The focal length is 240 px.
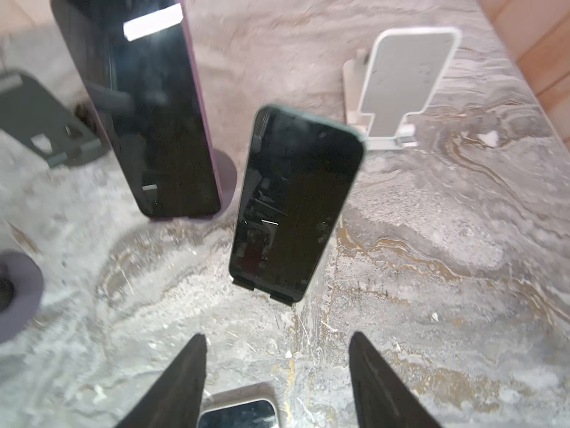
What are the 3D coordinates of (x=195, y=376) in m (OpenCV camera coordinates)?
(-0.030, 0.051, 0.080)

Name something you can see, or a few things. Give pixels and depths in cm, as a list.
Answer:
- low stand (281, 296): 19.6 cm
- phone stand (228, 172): 26.4 cm

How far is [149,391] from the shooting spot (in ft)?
0.216

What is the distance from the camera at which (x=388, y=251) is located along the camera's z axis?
0.246 metres

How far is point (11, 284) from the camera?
23.6 cm

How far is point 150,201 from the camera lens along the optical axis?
0.194 m

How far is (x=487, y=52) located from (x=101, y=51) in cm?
40.2

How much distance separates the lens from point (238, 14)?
0.312 meters

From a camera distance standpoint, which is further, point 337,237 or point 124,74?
point 337,237

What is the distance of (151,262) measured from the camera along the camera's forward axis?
0.244m

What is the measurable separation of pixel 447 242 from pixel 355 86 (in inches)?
7.42

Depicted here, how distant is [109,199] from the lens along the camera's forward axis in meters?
0.258

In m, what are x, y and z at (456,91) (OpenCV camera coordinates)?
(0.201, -0.135, 0.286)

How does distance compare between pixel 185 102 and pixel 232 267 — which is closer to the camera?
pixel 185 102

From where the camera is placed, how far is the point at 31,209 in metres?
0.256

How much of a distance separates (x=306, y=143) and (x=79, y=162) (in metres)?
0.276

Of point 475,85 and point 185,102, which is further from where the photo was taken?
point 475,85

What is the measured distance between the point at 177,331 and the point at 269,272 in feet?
0.388
